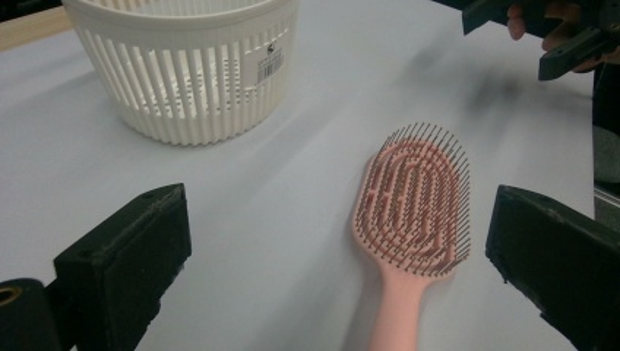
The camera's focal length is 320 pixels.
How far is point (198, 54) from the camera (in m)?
0.185
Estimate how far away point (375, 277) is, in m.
0.198
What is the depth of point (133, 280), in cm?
6.5
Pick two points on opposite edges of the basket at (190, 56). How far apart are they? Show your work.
Physical size ≈ 13.0 cm
Edge pixels: (97, 72), (287, 72)
Size in the image = 287 − 97 = 190 px
